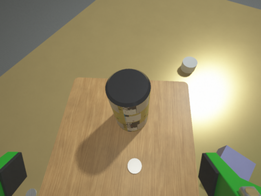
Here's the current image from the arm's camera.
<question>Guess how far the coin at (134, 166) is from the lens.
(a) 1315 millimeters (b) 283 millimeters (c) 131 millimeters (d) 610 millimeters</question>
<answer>(b) 283 millimeters</answer>
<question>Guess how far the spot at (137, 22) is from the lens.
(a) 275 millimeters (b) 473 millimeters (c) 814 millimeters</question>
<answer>(b) 473 millimeters</answer>
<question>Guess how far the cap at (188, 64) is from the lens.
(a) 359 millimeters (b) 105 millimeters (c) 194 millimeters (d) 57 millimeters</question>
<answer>(a) 359 millimeters</answer>
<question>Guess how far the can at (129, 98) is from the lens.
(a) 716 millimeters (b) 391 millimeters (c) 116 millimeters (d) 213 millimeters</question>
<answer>(d) 213 millimeters</answer>
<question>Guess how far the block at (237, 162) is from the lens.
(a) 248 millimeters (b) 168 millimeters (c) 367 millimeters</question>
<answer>(a) 248 millimeters</answer>
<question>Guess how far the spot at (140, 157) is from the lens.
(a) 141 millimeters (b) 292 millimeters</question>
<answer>(b) 292 millimeters</answer>
